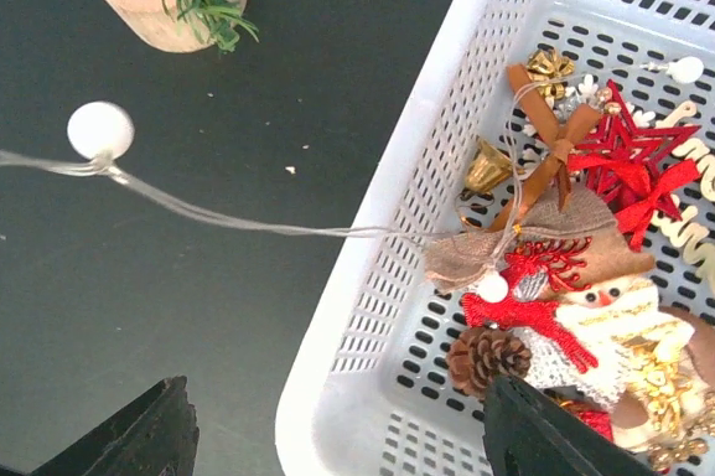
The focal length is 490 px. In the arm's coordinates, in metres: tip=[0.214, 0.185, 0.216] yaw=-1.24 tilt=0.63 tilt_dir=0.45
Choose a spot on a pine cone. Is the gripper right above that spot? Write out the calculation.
Pine cone: pixel (483, 353)
Going straight down, the gripper lands at: (365, 351)
Error right in the picture ≈ 0.061 m
Error up in the picture ≈ -0.003 m
Picture right, in the arm's axes = (cos(yaw), sin(yaw)) = (cos(-1.24), sin(-1.24)) = (0.325, -0.946)
Picture up, in the arm's axes = (-sin(yaw), cos(yaw)) = (0.946, 0.325)
Move = error right × picture right + error up × picture up = 0.061 × (0.325, -0.946) + (-0.003) × (0.946, 0.325) = (0.017, -0.059) m
Target = tip + move = (0.214, 0.185) + (0.017, -0.059) = (0.231, 0.126) m
Distance to move = √(0.017² + (-0.059)²) = 0.061 m
Lined up (within 0.02 m)? 0.061 ≥ 0.02, so no
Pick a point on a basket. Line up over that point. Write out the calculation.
Basket: pixel (378, 440)
Going straight down, the gripper lands at: (365, 351)
Error right in the picture ≈ 0.006 m
Error up in the picture ≈ -0.044 m
Picture right, in the arm's axes = (cos(yaw), sin(yaw)) = (cos(-1.24), sin(-1.24)) = (0.325, -0.946)
Picture up, in the arm's axes = (-sin(yaw), cos(yaw)) = (0.946, 0.325)
Move = error right × picture right + error up × picture up = 0.006 × (0.325, -0.946) + (-0.044) × (0.946, 0.325) = (-0.040, -0.020) m
Target = tip + move = (0.214, 0.185) + (-0.040, -0.020) = (0.174, 0.165) m
Distance to move = √((-0.040)² + (-0.020)²) = 0.045 m
Lined up before the move (within 0.02 m)? 0.045 ≥ 0.02, so no
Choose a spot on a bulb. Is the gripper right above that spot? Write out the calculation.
Bulb: pixel (684, 71)
Going straight down, the gripper lands at: (365, 351)
Error right in the picture ≈ 0.196 m
Error up in the picture ≈ 0.162 m
Picture right, in the arm's axes = (cos(yaw), sin(yaw)) = (cos(-1.24), sin(-1.24)) = (0.325, -0.946)
Picture up, in the arm's axes = (-sin(yaw), cos(yaw)) = (0.946, 0.325)
Move = error right × picture right + error up × picture up = 0.196 × (0.325, -0.946) + 0.162 × (0.946, 0.325) = (0.217, -0.133) m
Target = tip + move = (0.214, 0.185) + (0.217, -0.133) = (0.431, 0.052) m
Distance to move = √(0.217² + (-0.133)²) = 0.255 m
Lined up (within 0.02 m)? 0.255 ≥ 0.02, so no
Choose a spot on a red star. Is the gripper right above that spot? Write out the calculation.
Red star: pixel (618, 139)
Going straight down, the gripper lands at: (365, 351)
Error right in the picture ≈ 0.153 m
Error up in the picture ≈ 0.120 m
Picture right, in the arm's axes = (cos(yaw), sin(yaw)) = (cos(-1.24), sin(-1.24)) = (0.325, -0.946)
Picture up, in the arm's axes = (-sin(yaw), cos(yaw)) = (0.946, 0.325)
Move = error right × picture right + error up × picture up = 0.153 × (0.325, -0.946) + 0.120 × (0.946, 0.325) = (0.163, -0.106) m
Target = tip + move = (0.214, 0.185) + (0.163, -0.106) = (0.377, 0.079) m
Distance to move = √(0.163² + (-0.106)²) = 0.194 m
Lined up (within 0.02 m)? 0.194 ≥ 0.02, so no
